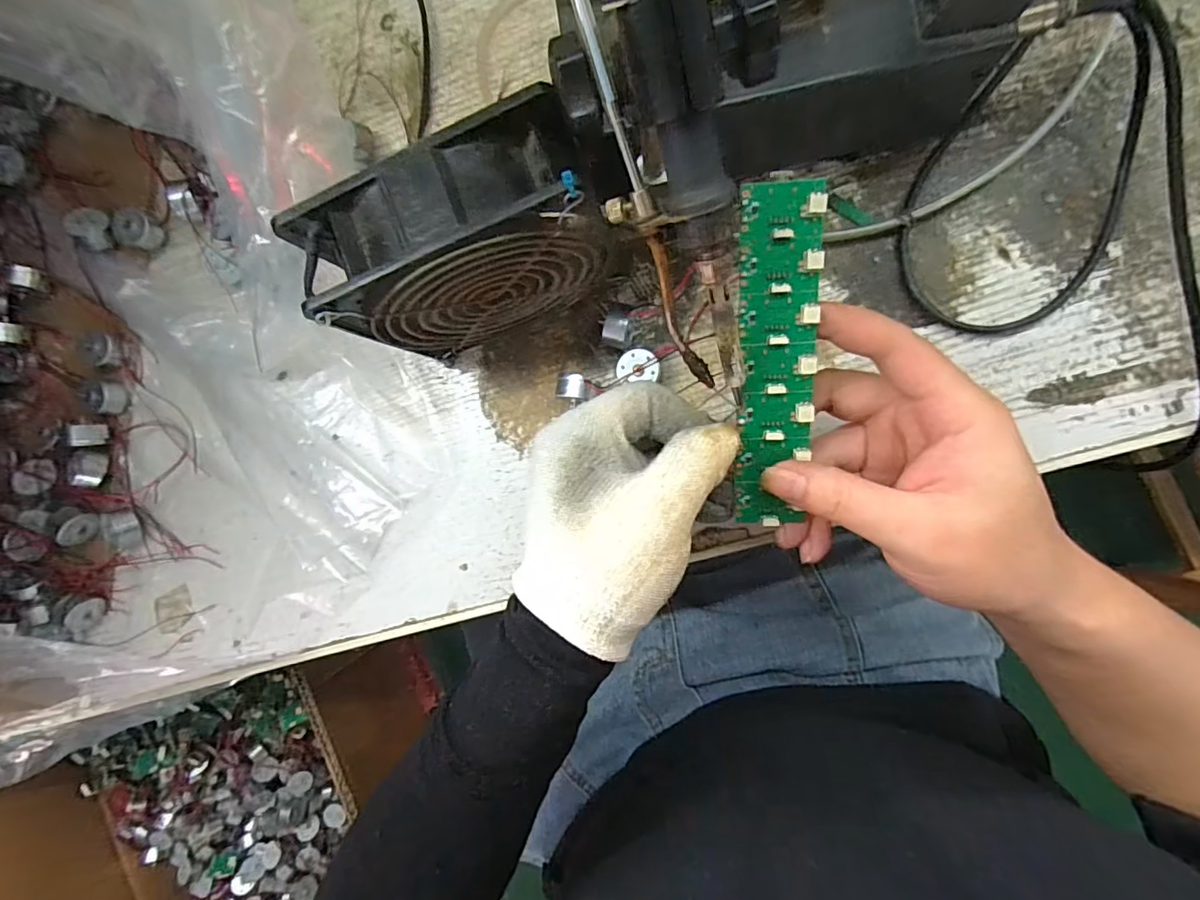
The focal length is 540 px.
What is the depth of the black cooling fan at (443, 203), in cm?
24.6
